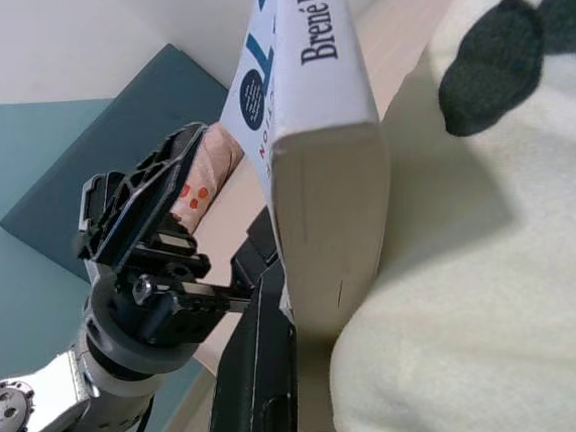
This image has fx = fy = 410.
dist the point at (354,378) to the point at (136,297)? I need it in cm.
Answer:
15.3 cm
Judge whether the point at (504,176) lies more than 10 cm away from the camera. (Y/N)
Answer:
N
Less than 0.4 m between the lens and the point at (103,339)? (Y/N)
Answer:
Y
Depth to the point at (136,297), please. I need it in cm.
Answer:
19.3 cm
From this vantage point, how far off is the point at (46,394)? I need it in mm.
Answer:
235 mm
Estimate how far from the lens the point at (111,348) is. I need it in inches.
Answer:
7.7 in
